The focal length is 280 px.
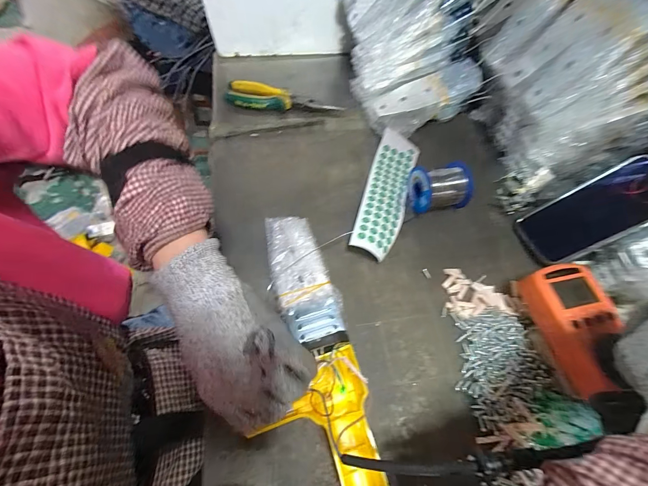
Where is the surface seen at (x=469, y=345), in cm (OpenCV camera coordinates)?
(16.6, 11.7, 32.4)

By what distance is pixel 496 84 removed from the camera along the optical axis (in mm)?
439

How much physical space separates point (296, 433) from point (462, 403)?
0.176 metres

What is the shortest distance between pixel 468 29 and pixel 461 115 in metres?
0.122

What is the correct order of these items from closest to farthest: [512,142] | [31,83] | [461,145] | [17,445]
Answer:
[17,445]
[31,83]
[512,142]
[461,145]

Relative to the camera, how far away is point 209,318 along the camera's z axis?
0.696 feet

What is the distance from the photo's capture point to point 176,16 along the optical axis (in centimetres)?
81.7

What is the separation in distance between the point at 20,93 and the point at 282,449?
0.374 metres

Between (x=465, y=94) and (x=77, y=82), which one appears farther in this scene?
(x=465, y=94)

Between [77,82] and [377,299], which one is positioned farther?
[377,299]

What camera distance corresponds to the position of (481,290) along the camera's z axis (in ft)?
1.160

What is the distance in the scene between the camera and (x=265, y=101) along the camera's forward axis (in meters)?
0.468

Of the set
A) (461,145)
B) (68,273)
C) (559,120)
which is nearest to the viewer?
(68,273)

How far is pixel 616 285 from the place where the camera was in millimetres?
339

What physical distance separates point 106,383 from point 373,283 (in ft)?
0.931

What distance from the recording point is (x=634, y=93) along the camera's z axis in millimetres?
325

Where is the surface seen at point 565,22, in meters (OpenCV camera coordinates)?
(0.292, -0.267, 0.343)

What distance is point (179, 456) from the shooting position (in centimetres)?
36.5

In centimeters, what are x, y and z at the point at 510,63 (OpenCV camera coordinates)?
(26.1, -25.0, 39.5)

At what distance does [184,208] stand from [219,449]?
0.229 meters

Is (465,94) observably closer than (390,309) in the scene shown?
No

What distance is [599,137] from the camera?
0.359 metres

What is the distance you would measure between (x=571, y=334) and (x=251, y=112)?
1.692ft
